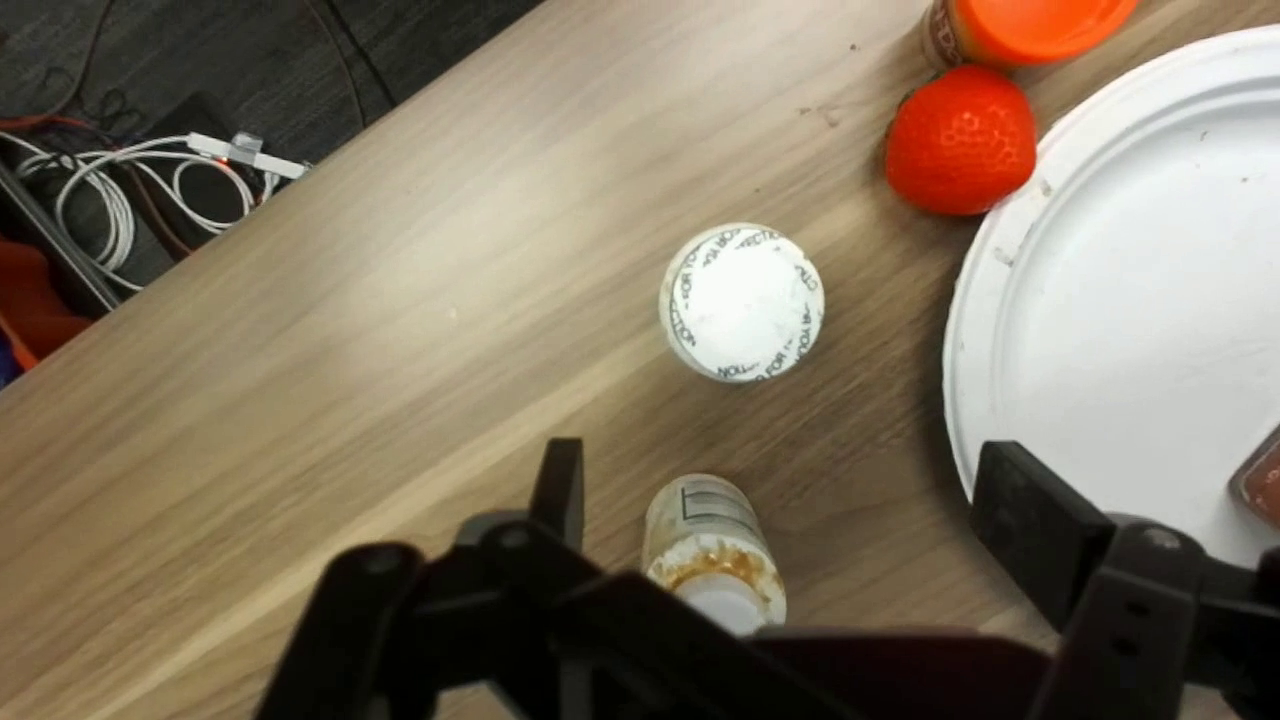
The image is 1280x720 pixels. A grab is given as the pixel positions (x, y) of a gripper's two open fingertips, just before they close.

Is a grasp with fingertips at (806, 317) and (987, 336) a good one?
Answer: No

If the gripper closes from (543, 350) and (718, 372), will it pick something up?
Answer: No

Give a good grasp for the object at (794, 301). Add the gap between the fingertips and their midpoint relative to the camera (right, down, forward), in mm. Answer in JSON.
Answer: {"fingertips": [[716, 406], [757, 198]], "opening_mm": 63, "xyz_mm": [28, -18, 218]}

